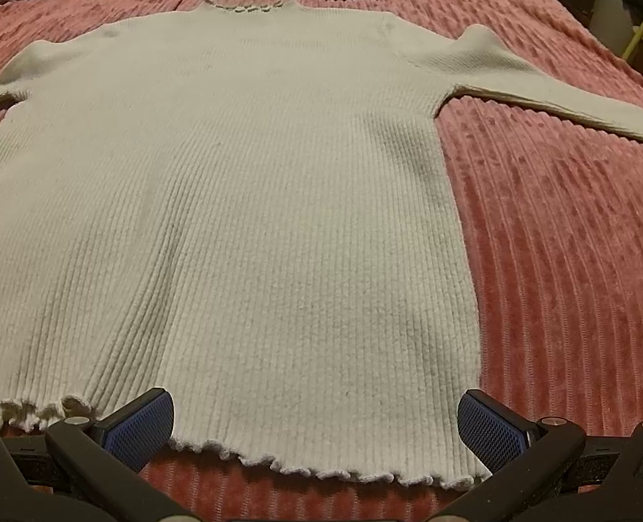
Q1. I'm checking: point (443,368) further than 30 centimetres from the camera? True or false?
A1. False.

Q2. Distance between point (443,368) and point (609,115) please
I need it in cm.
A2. 35.5

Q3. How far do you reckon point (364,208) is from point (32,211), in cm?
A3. 21.8

